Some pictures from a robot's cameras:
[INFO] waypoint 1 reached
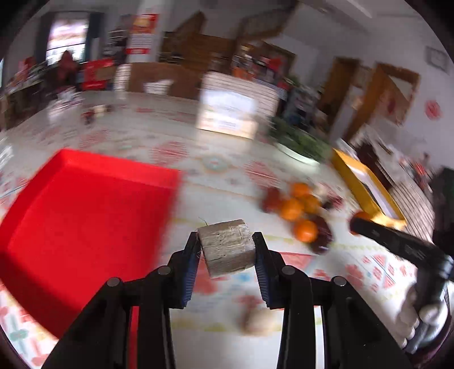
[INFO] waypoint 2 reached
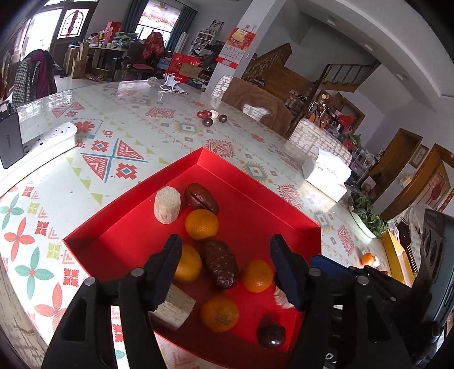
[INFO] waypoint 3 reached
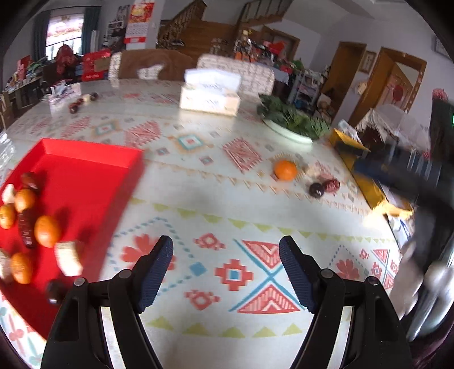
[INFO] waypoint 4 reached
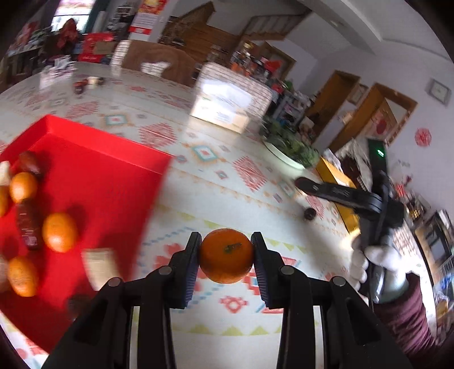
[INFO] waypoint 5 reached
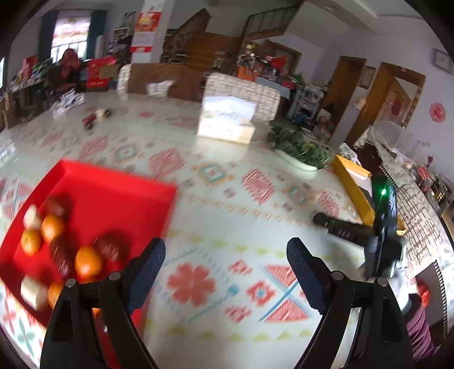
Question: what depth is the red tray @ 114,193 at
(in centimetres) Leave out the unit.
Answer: 22.7

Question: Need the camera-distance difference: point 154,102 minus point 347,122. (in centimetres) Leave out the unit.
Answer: -181.1

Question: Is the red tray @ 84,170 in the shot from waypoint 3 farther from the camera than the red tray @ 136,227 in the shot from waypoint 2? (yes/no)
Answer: yes

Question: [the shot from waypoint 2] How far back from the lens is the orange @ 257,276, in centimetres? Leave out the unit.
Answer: 15.3

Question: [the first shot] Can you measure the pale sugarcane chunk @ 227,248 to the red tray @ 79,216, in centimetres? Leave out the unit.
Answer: 19.7

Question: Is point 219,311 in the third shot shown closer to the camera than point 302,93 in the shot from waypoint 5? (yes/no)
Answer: yes

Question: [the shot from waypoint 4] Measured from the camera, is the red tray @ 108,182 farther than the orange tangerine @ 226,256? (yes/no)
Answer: yes

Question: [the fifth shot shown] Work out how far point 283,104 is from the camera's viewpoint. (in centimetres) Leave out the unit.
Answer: 358.9

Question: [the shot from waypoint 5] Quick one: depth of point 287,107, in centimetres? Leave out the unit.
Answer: 364.1

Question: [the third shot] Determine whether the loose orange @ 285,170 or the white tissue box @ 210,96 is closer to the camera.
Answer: loose orange

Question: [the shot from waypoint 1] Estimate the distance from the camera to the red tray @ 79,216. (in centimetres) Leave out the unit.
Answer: 16.1

